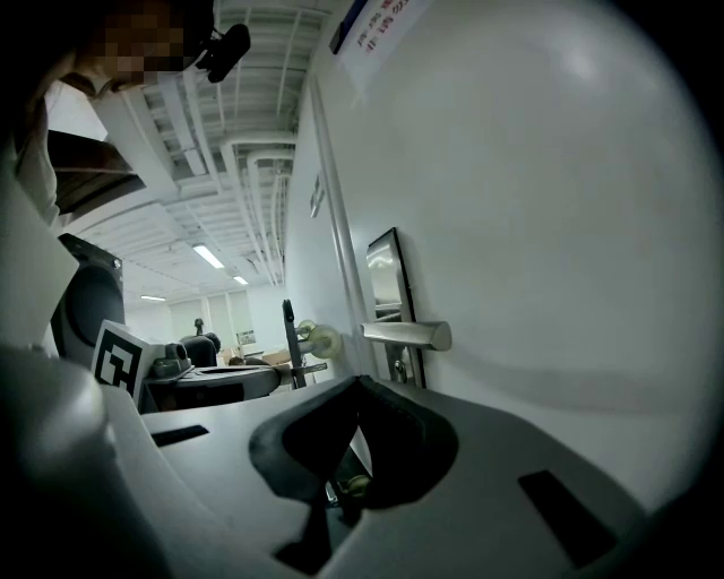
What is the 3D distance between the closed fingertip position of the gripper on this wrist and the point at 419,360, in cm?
14.1

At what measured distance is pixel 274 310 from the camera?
4650mm

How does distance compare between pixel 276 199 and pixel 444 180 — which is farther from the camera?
pixel 276 199

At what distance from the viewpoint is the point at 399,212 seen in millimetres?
202

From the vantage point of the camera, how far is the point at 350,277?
39.0 centimetres

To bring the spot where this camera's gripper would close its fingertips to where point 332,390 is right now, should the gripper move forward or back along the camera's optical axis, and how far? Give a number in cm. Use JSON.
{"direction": "back", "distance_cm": 2.0}

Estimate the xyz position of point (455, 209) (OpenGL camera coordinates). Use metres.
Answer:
(0.087, 0.076, -0.137)

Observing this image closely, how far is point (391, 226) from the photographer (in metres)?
0.221

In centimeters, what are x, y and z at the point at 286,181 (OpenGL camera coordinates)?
(-69.0, 102.6, -135.4)

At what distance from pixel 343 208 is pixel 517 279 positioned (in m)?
0.350

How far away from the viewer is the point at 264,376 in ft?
0.491

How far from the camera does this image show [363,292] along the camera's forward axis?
32.2 cm

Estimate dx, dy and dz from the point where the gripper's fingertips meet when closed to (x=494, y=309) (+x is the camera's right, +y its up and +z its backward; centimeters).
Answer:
(12.0, 3.8, -1.5)

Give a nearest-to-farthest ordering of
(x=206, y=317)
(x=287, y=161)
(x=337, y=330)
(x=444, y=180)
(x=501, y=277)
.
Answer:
(x=501, y=277)
(x=444, y=180)
(x=337, y=330)
(x=287, y=161)
(x=206, y=317)

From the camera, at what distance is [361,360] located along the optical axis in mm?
406

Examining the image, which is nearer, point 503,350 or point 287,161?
point 503,350

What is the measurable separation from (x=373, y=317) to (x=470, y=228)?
21.3 centimetres

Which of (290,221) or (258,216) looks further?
(258,216)

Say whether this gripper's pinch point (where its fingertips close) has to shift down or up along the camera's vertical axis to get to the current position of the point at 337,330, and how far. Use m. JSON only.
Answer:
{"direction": "down", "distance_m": 0.094}

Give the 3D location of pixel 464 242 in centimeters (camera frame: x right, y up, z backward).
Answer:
(9.3, 4.4, -13.7)

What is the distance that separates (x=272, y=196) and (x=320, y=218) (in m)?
1.356

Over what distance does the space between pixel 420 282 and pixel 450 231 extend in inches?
2.71

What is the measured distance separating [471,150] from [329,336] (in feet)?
1.908

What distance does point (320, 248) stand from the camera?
25.83 inches

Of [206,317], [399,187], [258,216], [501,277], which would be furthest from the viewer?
[206,317]

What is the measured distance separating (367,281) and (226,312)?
577.2 cm

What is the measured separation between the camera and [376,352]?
318 millimetres
